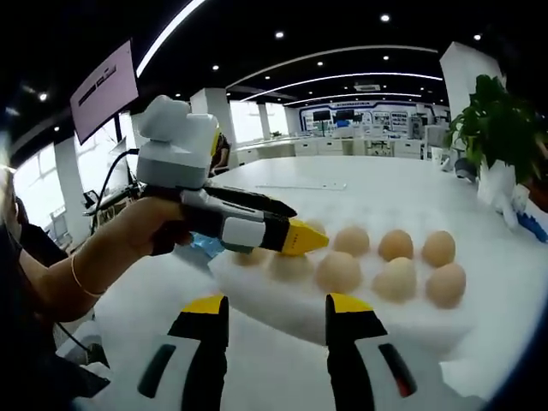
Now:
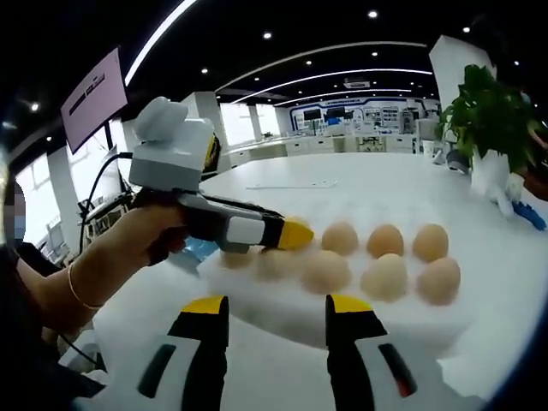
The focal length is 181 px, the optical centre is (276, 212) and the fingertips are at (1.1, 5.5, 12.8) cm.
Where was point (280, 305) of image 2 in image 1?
[291, 303]
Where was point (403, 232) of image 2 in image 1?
[413, 237]
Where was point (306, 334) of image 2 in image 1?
[312, 332]
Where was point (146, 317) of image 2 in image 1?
[151, 308]
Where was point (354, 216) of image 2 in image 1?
[366, 219]
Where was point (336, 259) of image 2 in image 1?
[349, 261]
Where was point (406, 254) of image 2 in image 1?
[415, 259]
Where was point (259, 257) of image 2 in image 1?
[271, 255]
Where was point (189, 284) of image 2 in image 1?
[198, 279]
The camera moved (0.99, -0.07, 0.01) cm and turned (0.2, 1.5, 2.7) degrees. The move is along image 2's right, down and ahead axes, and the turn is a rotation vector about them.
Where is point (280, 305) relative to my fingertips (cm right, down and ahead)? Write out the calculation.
Match in image 1: (291, 303)
Lens distortion: too large to triangulate
Depth by eye ~ 14.0 cm
Right of the camera ~ 0.3 cm
Down from the camera ~ 7.9 cm
From the fingertips = (right, down, depth) - fingertips = (0.3, 7.9, 14.0) - (1.1, 5.5, 12.8) = (-0.8, 2.4, 1.2) cm
Between the fingers? no
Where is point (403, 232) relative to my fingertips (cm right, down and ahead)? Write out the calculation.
Match in image 1: (413, 237)
Lens distortion: too large to triangulate
Depth by eye ~ 18.1 cm
Right of the camera ~ 15.5 cm
Down from the camera ~ 2.4 cm
From the fingertips = (right, down, depth) - fingertips = (15.5, 2.4, 18.1) - (1.1, 5.5, 12.8) = (14.4, -3.1, 5.3) cm
Between the fingers? no
